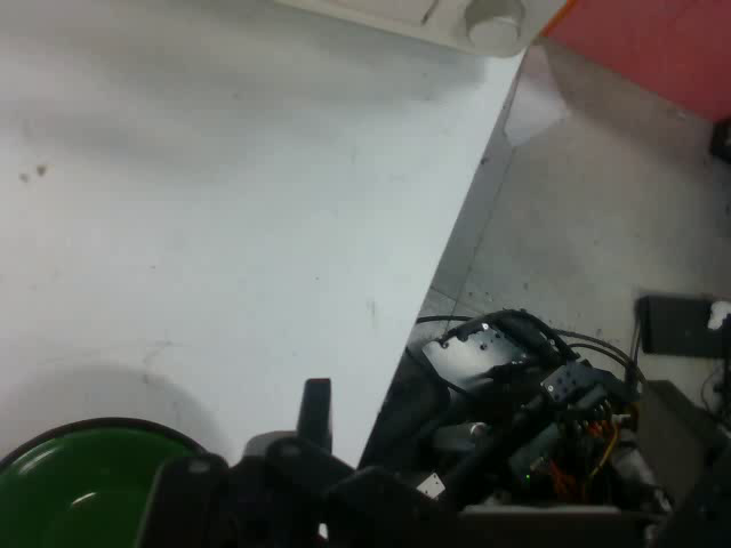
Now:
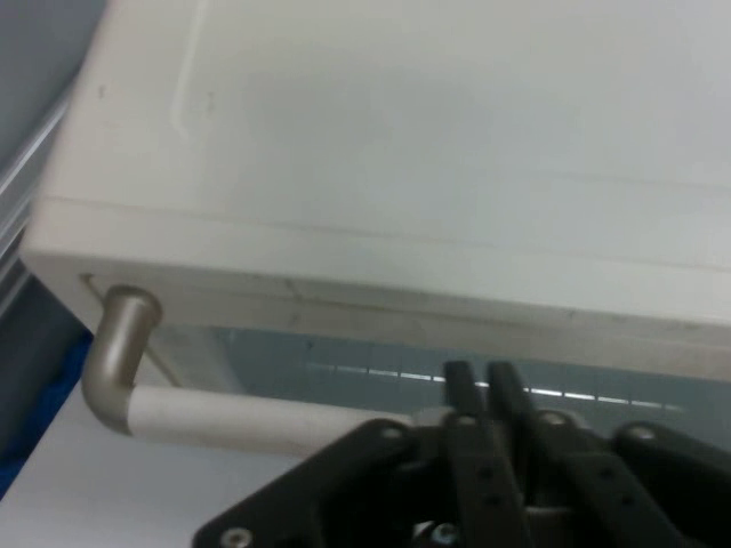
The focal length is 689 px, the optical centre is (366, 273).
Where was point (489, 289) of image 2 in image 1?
out of view
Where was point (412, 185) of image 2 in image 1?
out of view
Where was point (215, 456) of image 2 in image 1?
out of view
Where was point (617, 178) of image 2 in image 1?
out of view
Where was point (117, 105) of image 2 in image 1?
out of view
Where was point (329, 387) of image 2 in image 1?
out of view
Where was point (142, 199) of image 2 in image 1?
out of view
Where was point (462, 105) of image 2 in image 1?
out of view
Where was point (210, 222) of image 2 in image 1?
out of view
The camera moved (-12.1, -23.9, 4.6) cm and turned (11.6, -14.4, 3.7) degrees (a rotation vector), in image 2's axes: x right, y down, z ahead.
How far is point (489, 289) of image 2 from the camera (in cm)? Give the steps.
In image 1: out of view, so can't triangulate
Estimated depth ≈ 23.8 cm
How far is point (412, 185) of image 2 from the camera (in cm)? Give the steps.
In image 1: out of view, so can't triangulate
Estimated depth ≈ 25.4 cm
